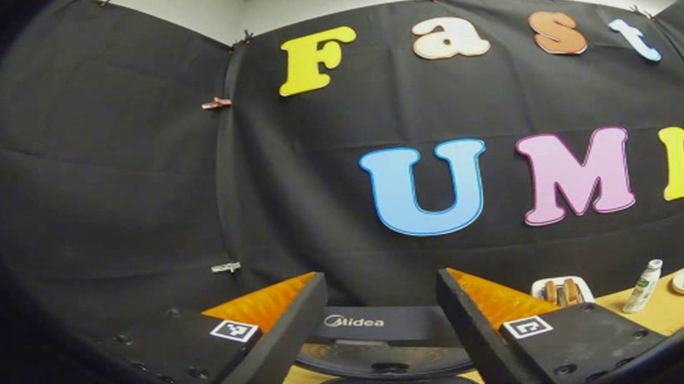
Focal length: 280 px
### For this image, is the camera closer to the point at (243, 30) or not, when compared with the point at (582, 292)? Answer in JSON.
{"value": false}

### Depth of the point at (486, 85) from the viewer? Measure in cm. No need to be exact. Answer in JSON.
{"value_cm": 64}

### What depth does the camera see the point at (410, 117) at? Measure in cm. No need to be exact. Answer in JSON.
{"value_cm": 72}

